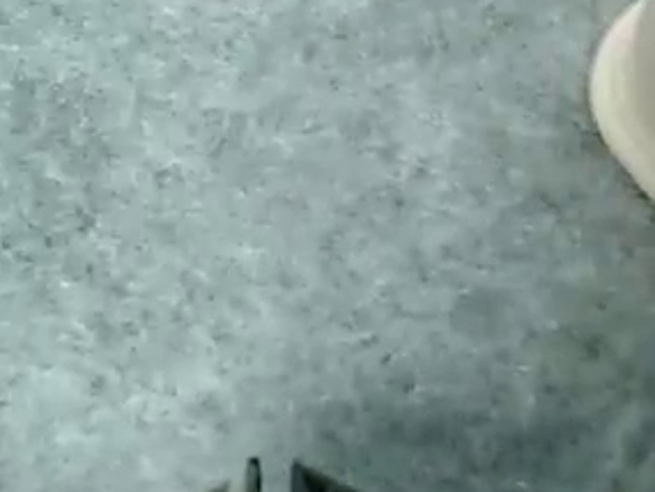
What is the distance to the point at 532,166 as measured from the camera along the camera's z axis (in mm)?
179

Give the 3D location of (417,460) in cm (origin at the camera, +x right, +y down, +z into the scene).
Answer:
(1.4, 3.4, 16.6)

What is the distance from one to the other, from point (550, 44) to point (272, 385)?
7.7cm

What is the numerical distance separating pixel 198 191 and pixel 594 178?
6.7 centimetres

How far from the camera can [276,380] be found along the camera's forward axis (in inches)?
6.68

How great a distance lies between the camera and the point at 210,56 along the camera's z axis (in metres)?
0.185

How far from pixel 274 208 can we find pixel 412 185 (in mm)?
24

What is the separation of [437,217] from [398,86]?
0.025 m

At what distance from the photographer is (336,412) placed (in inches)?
6.63

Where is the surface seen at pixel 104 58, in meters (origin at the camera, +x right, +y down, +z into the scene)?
(-0.039, -0.033, 0.186)

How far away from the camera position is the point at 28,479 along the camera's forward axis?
6.53 inches

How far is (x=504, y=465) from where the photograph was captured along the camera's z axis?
0.166 meters

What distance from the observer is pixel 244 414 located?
0.552ft

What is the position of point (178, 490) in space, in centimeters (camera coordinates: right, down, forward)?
(-2.4, 3.9, 16.5)

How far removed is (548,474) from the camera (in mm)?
165

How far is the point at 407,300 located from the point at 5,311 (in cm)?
6.6

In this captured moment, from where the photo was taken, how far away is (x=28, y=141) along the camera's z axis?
0.597ft

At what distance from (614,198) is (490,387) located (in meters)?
0.039
